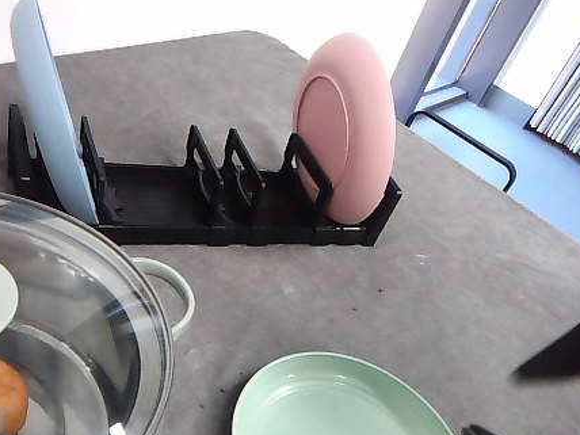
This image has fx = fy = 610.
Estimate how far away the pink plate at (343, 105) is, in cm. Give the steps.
Actual size ≈ 17.8 cm
Edges: (318, 49), (380, 201)
Size in pixels = √((380 - 318)² + (201 - 49)²) = 164 px
Depth = focal length · actual size / size in pixels = 610 · 17.8 / 164 = 66.2 cm
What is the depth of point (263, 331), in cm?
59.1
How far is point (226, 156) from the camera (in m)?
0.712
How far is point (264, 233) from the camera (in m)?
0.674
